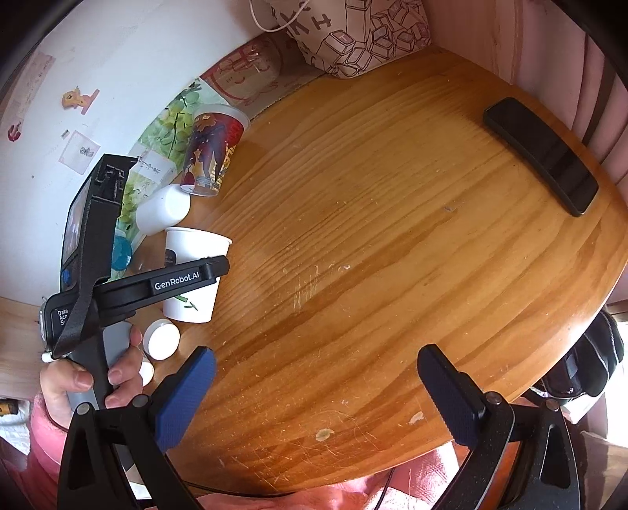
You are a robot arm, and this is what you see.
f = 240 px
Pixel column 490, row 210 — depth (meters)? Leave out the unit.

0.166

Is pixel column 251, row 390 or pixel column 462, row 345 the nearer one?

pixel column 462, row 345

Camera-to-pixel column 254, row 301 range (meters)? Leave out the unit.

0.238

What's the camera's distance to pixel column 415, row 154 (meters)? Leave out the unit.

0.203

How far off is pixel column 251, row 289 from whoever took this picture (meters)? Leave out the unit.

0.242

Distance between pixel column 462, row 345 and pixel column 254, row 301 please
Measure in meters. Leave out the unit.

0.195

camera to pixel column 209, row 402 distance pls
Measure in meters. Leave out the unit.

0.237

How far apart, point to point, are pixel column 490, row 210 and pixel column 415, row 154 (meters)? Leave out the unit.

0.091

